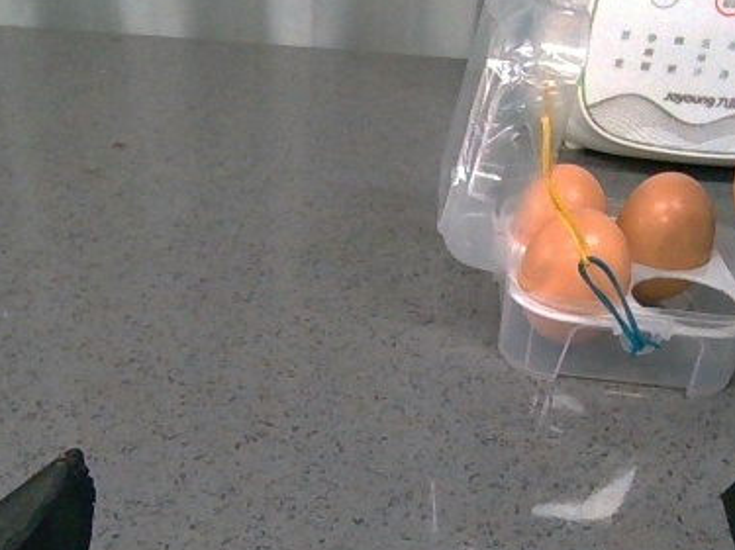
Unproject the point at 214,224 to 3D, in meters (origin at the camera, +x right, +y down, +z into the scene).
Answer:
(-0.083, -0.027, 0.426)

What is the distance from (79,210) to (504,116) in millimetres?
249

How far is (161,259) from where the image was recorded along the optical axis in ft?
1.271

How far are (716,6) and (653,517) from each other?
1.081 ft

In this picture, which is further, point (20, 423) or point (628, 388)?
point (628, 388)

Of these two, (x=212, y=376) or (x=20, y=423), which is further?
(x=212, y=376)

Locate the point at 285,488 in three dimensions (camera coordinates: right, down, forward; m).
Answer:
(-0.027, 0.071, 0.257)

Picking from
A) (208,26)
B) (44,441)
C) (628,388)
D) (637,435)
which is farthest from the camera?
(208,26)

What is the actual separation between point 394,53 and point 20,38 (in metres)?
0.357

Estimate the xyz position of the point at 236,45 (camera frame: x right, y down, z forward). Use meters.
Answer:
(-0.127, -0.220, 0.761)

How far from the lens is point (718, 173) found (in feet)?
1.726

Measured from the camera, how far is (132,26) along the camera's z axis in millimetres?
766

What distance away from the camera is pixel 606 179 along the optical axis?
1.680 feet

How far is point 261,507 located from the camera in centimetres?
24.8

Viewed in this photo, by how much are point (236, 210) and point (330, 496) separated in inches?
8.88

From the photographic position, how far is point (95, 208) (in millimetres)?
434

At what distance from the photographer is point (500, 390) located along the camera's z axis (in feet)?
1.020

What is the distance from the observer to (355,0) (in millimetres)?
747

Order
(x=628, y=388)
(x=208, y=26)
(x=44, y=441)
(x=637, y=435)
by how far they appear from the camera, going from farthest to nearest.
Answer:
1. (x=208, y=26)
2. (x=628, y=388)
3. (x=637, y=435)
4. (x=44, y=441)

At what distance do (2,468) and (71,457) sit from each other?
0.187 meters

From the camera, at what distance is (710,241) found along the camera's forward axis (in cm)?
33.9

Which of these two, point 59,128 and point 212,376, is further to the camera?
point 59,128

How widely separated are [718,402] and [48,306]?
0.287m
